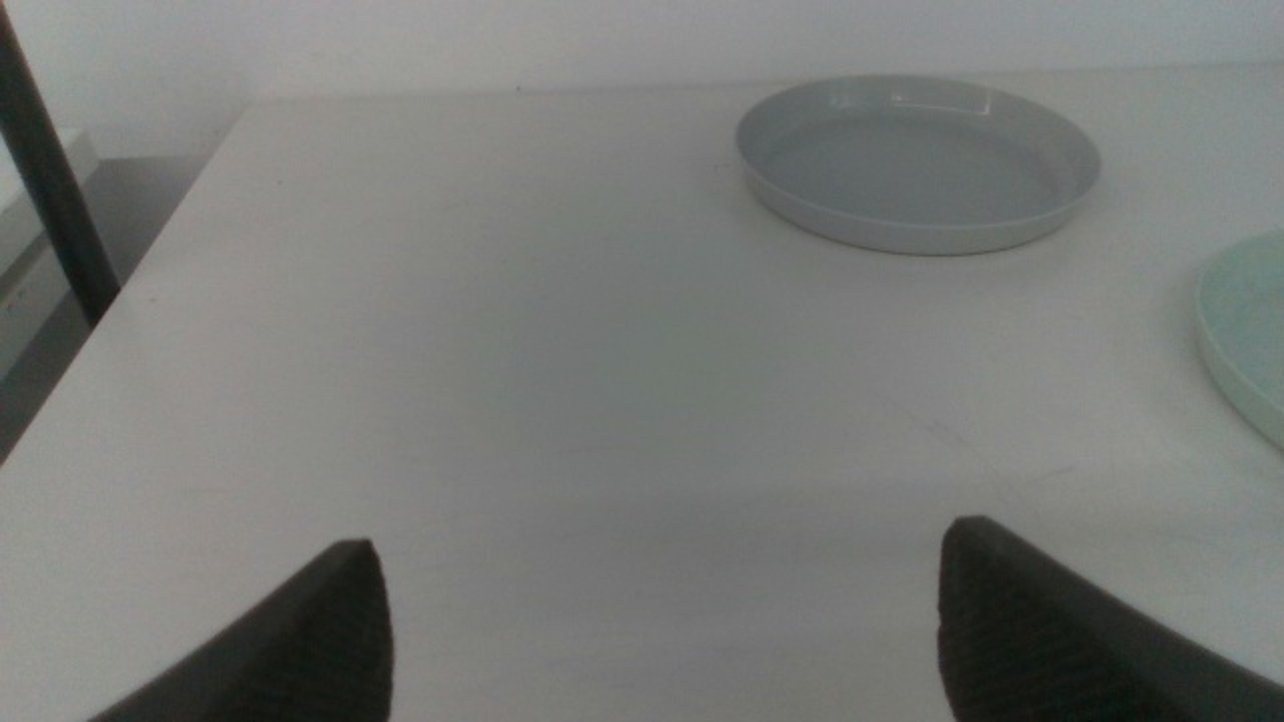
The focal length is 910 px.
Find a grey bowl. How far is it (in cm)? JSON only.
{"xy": [917, 163], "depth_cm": 50.0}
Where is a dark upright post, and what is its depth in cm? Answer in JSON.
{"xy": [49, 171], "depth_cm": 37.1}
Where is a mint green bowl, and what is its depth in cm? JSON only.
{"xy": [1250, 333], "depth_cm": 37.2}
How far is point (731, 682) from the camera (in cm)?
25.1
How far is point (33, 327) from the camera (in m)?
0.456
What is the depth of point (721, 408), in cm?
34.1
